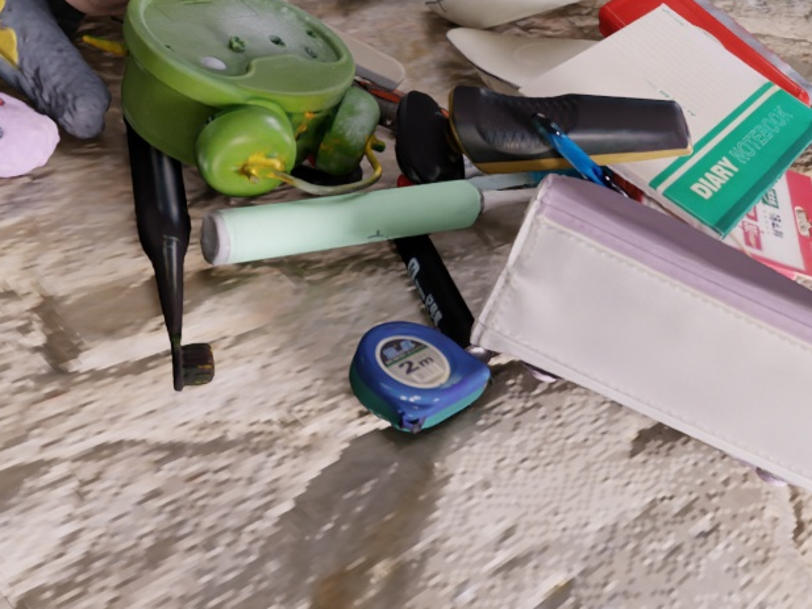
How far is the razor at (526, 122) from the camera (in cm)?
67.8
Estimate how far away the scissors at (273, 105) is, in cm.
73.1
